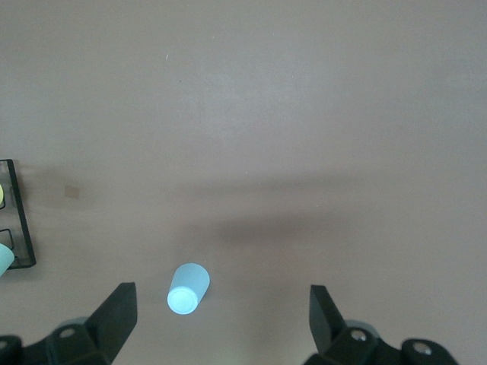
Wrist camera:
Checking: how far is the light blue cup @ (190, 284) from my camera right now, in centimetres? Looks like 54.7 cm.
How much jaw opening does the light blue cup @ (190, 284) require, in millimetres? About 65 mm, judging by the image.
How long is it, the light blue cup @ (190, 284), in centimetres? 10.2 cm or so.
